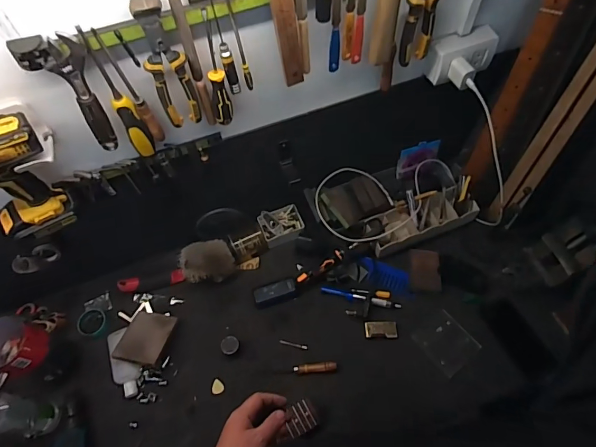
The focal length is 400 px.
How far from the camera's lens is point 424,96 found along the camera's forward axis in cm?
100.5

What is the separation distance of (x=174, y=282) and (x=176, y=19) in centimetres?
63.0

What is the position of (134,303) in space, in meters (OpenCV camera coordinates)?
(-0.396, 0.192, 0.974)

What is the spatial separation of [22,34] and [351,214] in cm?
71.6

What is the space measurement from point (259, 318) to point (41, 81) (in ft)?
2.042

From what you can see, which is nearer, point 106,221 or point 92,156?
point 92,156

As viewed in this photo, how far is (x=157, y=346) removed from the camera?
88.0 cm

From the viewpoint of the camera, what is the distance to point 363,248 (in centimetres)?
98.9

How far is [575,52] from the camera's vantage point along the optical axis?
759 millimetres

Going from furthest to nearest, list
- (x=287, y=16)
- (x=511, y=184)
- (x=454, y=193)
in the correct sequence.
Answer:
(x=454, y=193) > (x=511, y=184) > (x=287, y=16)

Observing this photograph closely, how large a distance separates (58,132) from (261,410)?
54.1cm

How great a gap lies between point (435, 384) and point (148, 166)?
72.6 centimetres

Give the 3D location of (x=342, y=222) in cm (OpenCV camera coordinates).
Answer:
(10.3, -0.3, 94.0)

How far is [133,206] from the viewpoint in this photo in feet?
2.793

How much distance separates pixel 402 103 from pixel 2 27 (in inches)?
32.32

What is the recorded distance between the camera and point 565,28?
731 millimetres

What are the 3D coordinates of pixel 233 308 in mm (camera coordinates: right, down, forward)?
(-151, 200, 949)

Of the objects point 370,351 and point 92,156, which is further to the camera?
point 370,351

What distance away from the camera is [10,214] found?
0.653 meters

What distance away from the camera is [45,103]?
61.1cm

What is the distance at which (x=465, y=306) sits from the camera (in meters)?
0.915

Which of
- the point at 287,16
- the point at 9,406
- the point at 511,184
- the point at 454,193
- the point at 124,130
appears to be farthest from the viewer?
the point at 454,193
